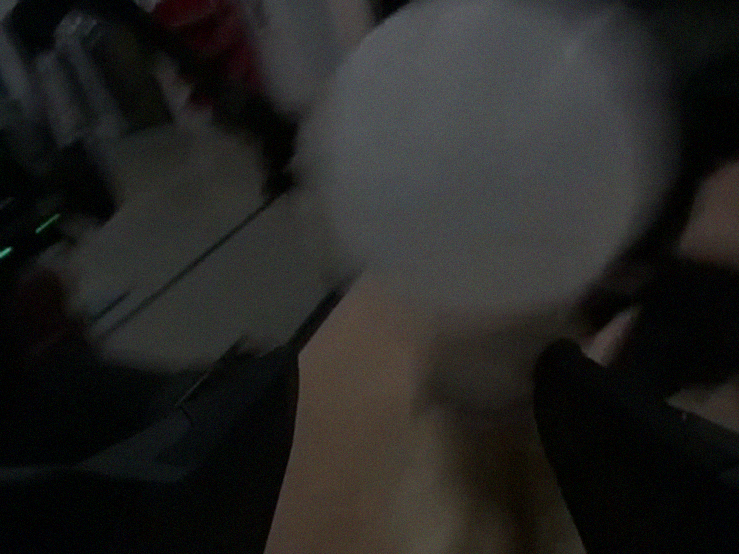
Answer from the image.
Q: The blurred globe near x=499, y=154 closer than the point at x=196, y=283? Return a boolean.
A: true
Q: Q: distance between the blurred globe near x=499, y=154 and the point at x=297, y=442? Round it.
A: 28 centimeters
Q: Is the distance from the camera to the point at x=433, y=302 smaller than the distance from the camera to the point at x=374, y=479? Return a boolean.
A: true
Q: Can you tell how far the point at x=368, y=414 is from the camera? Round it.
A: 33 centimeters
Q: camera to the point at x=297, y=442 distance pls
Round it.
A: 32 centimeters
